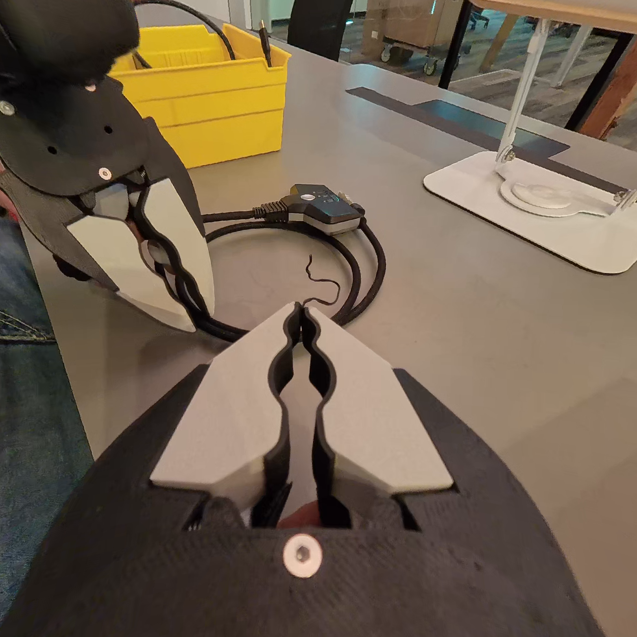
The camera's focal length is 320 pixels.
<question>Give the depth of the spot at pixel x=372, y=427 relative to the camera.</question>
<answer>approx. 7.5 cm</answer>
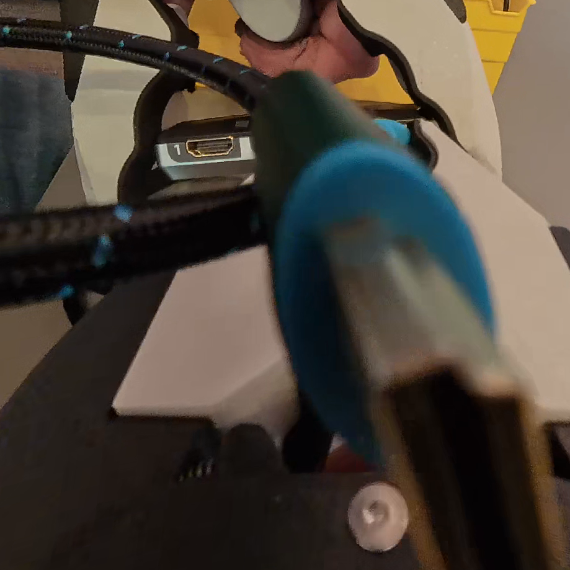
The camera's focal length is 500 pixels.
<question>Give the depth of the spot at pixel x=382, y=355 relative to the camera.</question>
<answer>approx. 4.0 cm</answer>
